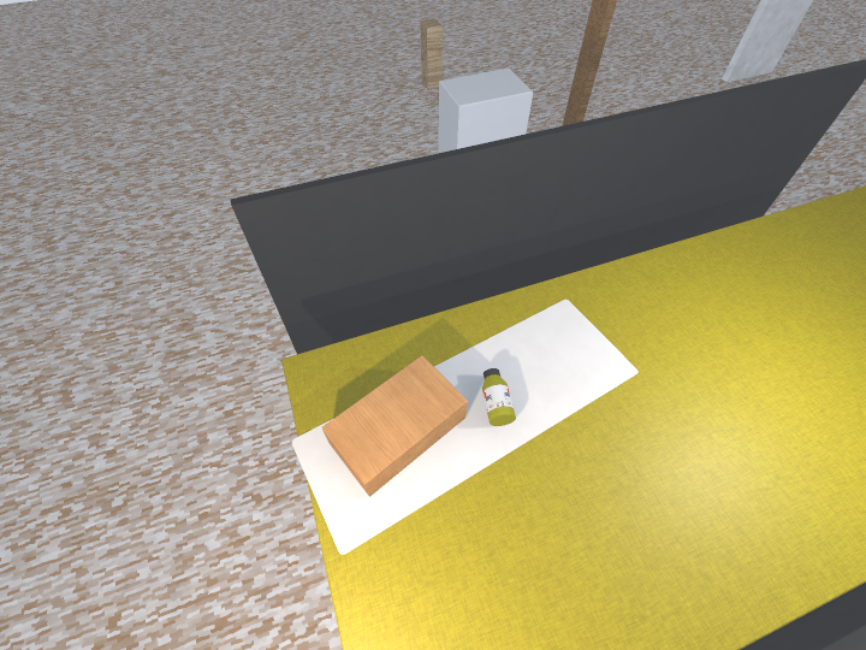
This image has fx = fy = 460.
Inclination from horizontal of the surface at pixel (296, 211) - 90°
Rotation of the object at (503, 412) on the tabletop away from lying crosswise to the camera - 82°
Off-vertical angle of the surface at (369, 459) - 90°
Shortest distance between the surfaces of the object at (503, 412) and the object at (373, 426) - 3.6 cm
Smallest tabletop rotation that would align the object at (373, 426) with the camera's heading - 49°
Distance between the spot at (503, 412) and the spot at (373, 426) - 21.6 cm
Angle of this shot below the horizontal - 54°
